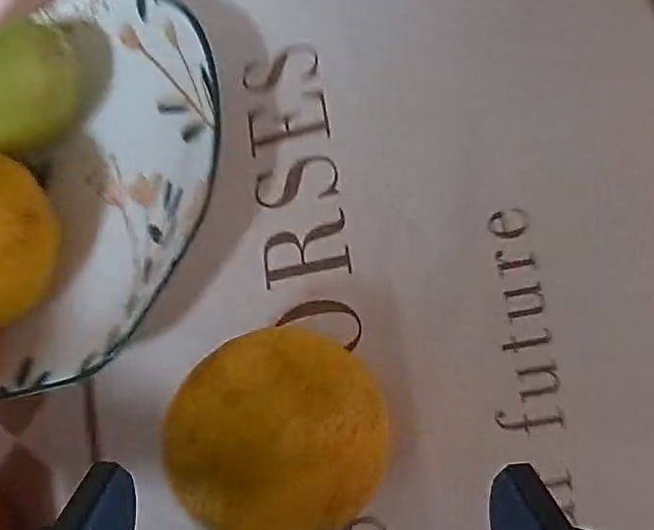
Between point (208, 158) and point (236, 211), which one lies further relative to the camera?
point (236, 211)

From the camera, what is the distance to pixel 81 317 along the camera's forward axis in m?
0.20

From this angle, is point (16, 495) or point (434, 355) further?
point (16, 495)

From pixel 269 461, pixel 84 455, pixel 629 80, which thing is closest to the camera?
pixel 269 461

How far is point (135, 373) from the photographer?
19.8 centimetres

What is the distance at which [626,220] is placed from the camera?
163mm

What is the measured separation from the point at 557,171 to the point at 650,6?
0.251ft

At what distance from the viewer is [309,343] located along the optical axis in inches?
5.61

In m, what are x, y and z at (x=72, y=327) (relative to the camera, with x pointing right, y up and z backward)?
(-0.089, -0.021, -0.196)

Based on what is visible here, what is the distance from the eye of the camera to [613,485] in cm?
14.8

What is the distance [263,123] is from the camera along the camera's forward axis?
0.672 feet

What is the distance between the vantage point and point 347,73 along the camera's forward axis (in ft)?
0.66

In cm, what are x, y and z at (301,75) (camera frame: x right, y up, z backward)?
(-0.9, 6.7, -20.5)

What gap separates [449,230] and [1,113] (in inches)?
6.16

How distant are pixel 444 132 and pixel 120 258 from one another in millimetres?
116

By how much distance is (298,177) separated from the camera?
0.644 feet

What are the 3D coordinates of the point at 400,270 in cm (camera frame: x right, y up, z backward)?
(2.2, -0.2, -18.0)

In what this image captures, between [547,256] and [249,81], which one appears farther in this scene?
[249,81]

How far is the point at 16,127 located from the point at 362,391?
0.15 meters

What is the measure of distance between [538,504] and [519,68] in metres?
0.14

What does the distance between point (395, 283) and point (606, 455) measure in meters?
0.08

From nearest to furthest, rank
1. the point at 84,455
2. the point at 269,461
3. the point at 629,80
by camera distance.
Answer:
1. the point at 269,461
2. the point at 629,80
3. the point at 84,455

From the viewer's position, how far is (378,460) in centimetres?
13.9
